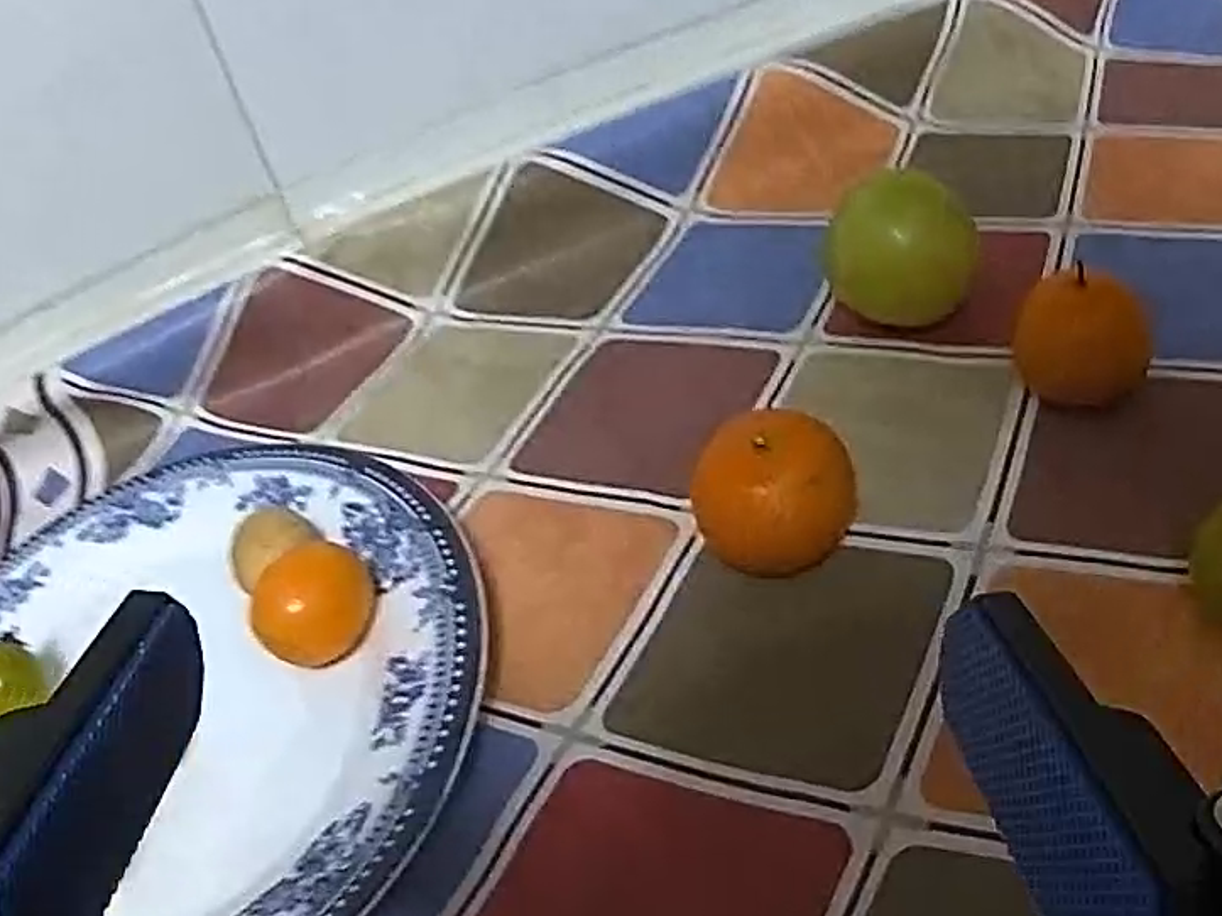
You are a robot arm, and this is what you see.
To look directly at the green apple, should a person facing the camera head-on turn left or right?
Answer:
left
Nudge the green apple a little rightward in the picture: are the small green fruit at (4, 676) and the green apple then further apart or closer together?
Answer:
further apart
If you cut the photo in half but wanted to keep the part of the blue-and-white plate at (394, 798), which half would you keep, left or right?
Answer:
left
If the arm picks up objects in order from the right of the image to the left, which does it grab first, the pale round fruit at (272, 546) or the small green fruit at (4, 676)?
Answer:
the pale round fruit
